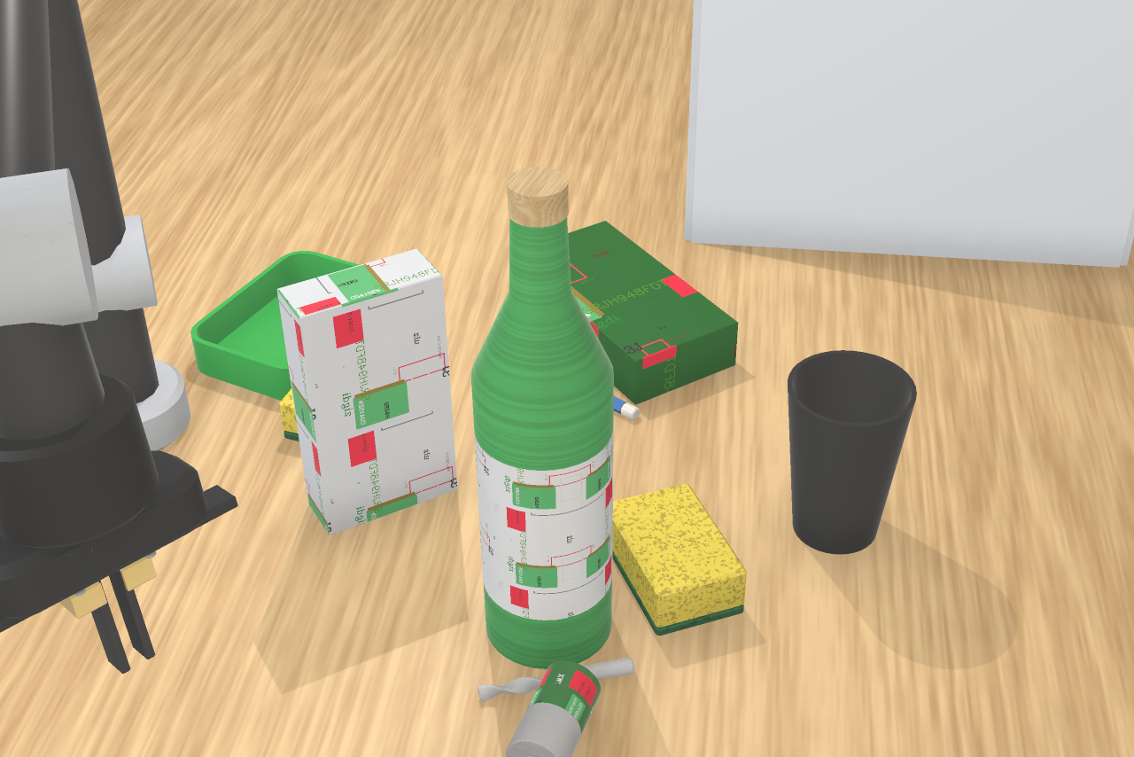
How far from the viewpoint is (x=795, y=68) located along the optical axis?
1170 millimetres

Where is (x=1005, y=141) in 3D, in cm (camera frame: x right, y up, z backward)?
(34.2, 18.5, -118.2)

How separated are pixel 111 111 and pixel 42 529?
0.956 m

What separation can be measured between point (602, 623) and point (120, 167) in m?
0.741

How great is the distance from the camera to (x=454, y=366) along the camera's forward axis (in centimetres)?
113.3

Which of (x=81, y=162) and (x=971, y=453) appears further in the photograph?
(x=971, y=453)

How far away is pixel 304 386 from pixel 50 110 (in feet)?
0.981

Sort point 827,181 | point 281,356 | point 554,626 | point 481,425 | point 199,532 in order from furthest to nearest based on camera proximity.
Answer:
point 827,181, point 281,356, point 199,532, point 554,626, point 481,425

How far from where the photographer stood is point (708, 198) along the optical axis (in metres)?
1.246

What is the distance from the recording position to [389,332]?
920mm

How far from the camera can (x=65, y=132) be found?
907 mm

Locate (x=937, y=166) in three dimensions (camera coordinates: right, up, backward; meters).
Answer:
(0.294, 0.168, -1.202)

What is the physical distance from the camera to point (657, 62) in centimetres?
156.3

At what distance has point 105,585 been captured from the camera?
0.947 meters

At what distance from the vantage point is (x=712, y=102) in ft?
3.921

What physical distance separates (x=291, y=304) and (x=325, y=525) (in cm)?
16.5

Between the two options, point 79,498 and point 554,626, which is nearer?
point 79,498
